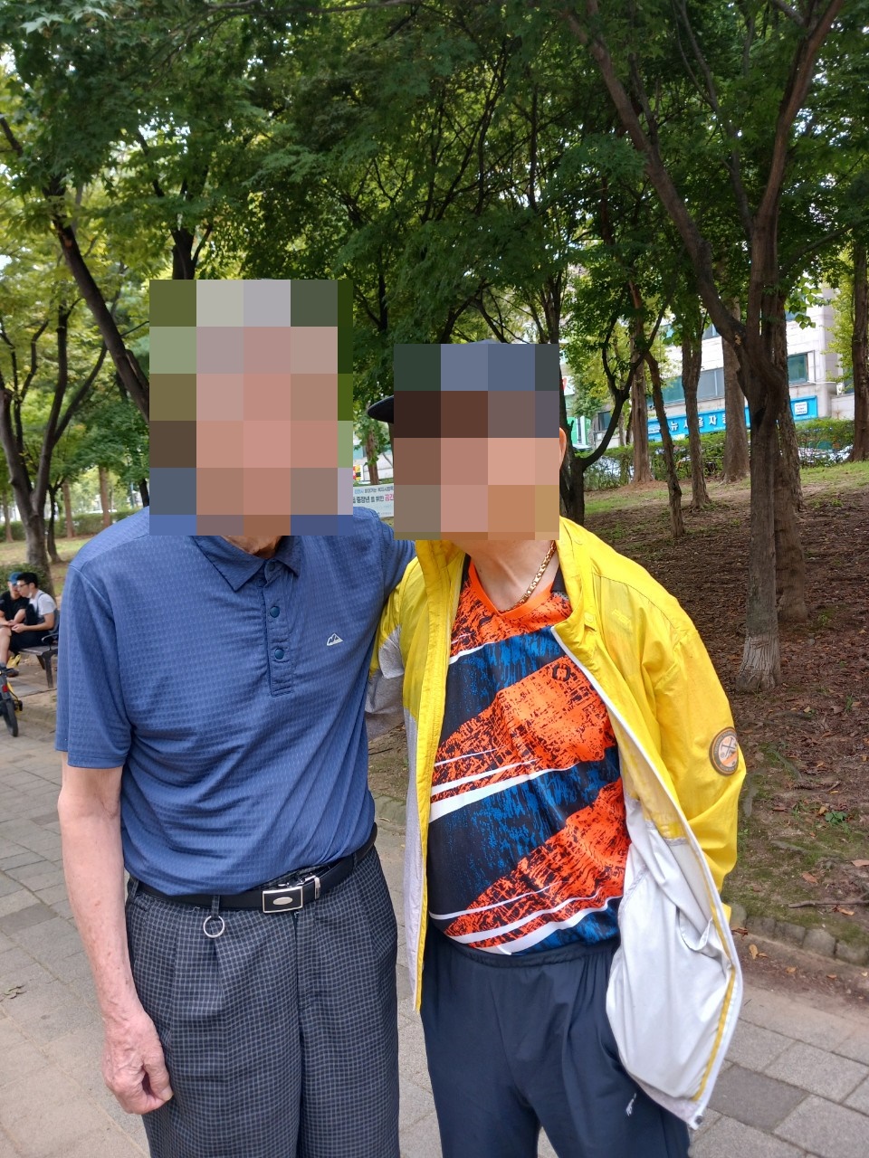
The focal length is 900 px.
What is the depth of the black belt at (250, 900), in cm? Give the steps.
Edges: (140, 890), (376, 832)
Actual span ≈ 33.6 cm
Apparent span = √((376 − 140)² + (890 − 832)²) = 243 px
Depth = focal length × actual span ÷ apparent span = 900 × 33.6 ÷ 243 = 124.4 cm
